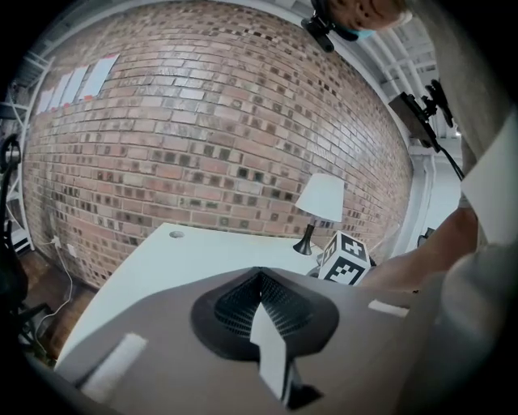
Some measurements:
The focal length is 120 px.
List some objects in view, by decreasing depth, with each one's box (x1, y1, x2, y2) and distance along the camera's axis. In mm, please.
1. white table lamp: [293, 173, 345, 255]; 441 mm
2. black and white marker cube: [319, 231, 371, 285]; 154 mm

